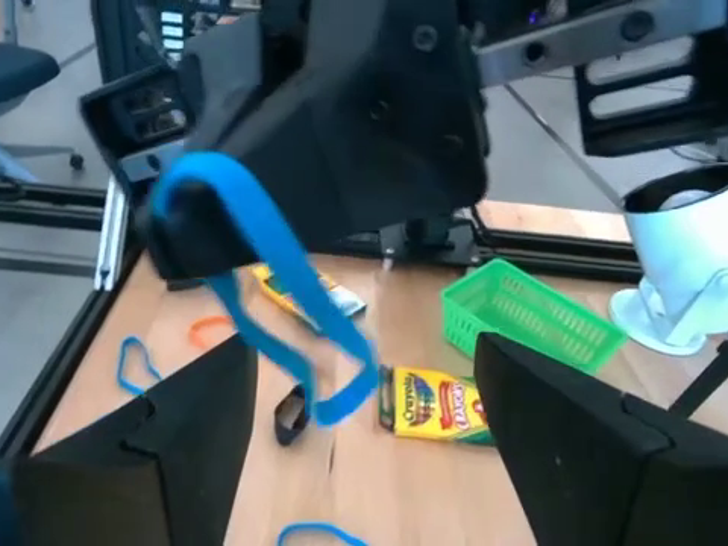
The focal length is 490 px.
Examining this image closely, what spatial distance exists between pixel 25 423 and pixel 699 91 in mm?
461

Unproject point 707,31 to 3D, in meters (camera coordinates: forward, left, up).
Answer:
(0.112, -0.074, 0.053)

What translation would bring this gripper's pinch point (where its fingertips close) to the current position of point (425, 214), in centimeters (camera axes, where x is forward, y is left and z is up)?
(1.0, -1.2, 3.2)

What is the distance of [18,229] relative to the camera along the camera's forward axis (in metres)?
1.847

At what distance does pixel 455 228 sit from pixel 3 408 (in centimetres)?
129.1

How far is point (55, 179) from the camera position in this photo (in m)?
1.986

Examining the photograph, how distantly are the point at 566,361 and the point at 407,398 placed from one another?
0.191 metres

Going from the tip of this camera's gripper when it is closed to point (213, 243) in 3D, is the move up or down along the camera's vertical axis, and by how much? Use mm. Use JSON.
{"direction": "up", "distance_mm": 23}

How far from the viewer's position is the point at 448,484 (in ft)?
1.302

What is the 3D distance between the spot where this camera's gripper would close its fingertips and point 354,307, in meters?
0.433

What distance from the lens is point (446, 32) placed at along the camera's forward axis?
10.4cm

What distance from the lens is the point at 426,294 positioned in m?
0.588

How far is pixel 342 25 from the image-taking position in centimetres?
10.4

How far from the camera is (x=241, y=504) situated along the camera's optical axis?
356 millimetres

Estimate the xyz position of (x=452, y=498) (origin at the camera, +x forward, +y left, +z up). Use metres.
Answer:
(0.388, -0.068, -0.175)

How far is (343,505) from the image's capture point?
1.209 feet

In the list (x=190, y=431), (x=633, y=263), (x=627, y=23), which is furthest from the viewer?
(x=633, y=263)

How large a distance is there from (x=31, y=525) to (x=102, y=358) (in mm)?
464

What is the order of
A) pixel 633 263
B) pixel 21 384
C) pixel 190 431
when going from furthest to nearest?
pixel 21 384
pixel 633 263
pixel 190 431

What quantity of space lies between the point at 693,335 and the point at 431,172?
557 mm

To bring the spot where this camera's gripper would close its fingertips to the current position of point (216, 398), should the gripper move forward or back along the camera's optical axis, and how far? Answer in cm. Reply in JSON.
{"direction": "back", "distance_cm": 3.5}

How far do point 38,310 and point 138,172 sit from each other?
169.2 centimetres

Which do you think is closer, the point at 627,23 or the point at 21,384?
the point at 627,23

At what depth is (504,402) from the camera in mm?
96

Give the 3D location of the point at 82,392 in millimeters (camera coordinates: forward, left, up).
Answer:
(408, 243, -103)

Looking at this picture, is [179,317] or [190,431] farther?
[179,317]

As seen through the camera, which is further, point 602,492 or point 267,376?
point 267,376
